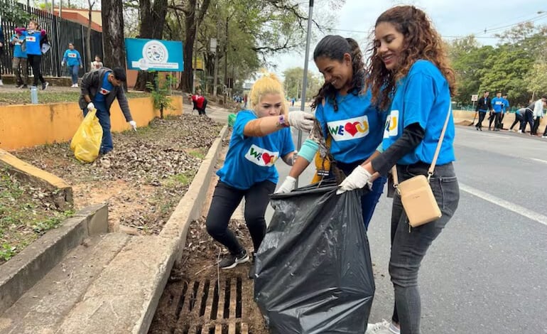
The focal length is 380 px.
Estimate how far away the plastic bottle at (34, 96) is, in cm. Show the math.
Opposite edges: (33, 86), (34, 104)
Physical span ~ 27.4 cm
Span in pixels = sqrt((34 - 33)**2 + (104 - 86)**2) = 18 px
Distance from the camera = focal length * physical span / span in pixels = 380 * 27.4 / 18 = 578.4 cm
